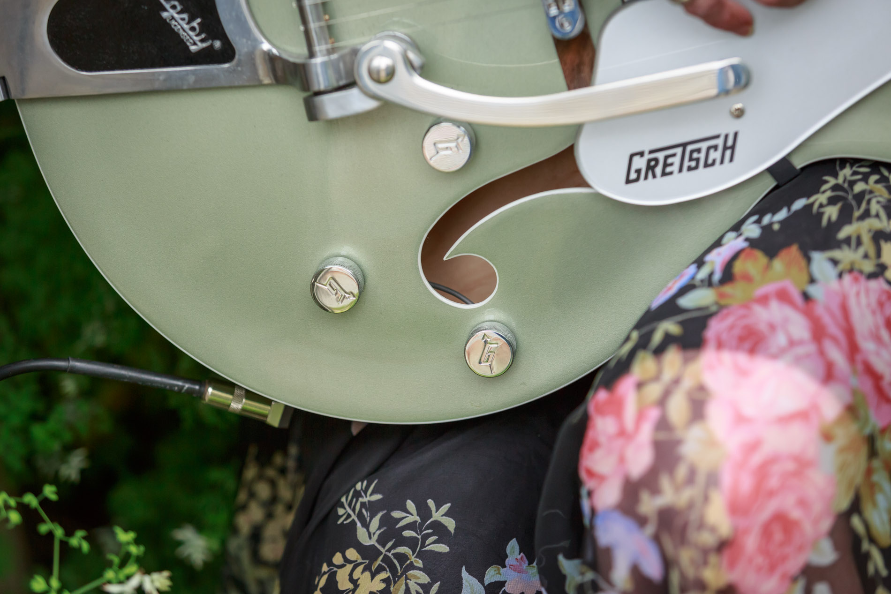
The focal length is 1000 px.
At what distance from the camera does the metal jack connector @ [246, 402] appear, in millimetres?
Around 444 mm
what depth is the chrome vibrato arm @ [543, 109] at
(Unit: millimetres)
Around 364 mm
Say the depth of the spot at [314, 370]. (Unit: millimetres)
Around 421 mm
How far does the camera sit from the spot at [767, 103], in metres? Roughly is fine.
Around 0.37 m
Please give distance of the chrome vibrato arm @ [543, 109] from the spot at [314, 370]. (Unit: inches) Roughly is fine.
Around 6 in
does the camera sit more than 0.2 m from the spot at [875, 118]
Yes
